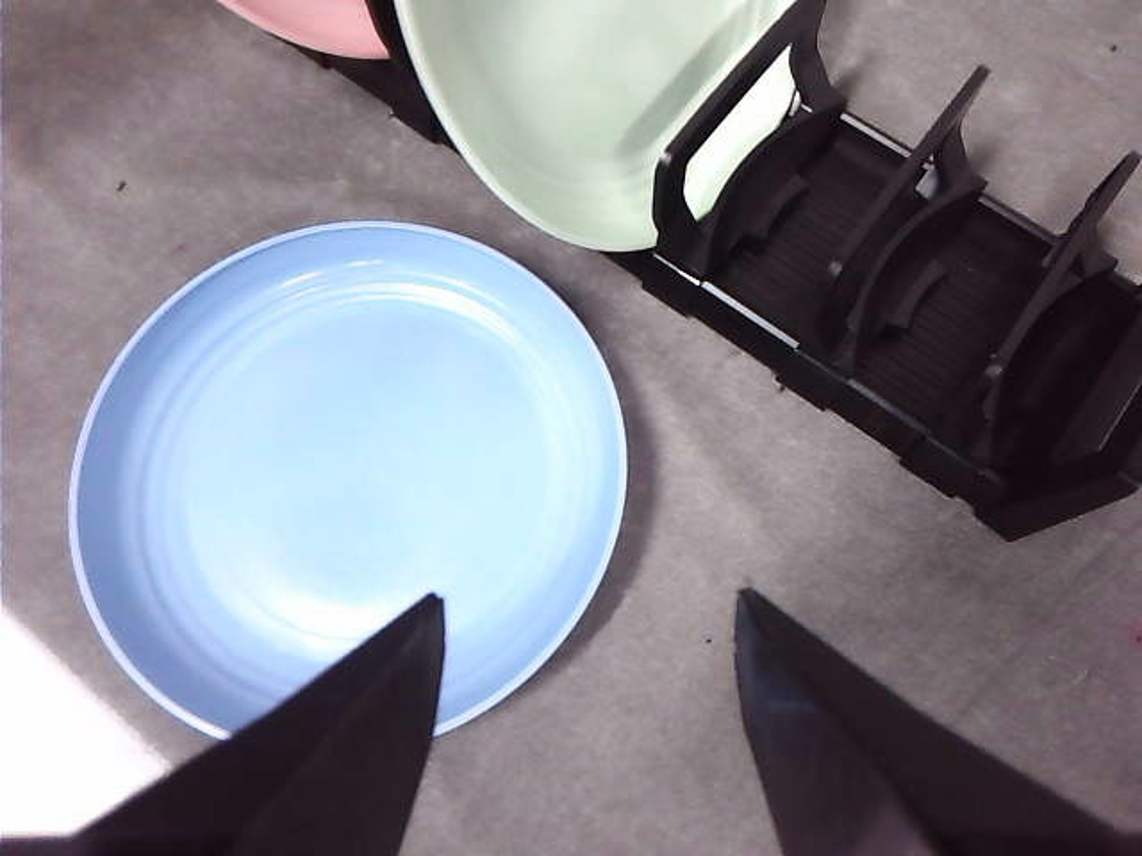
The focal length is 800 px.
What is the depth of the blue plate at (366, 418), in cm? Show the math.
Actual size: about 19.9 cm
Edge pixels: (71, 483), (624, 474)
Apparent size = sqrt((624 - 71)^2 + (483 - 474)^2) = 553 px
Distance = focal length * actual size / apparent size = 800 * 19.9 / 553 = 28.8 cm
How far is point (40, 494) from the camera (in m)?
0.32
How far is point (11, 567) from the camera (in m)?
0.31
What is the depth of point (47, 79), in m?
0.37
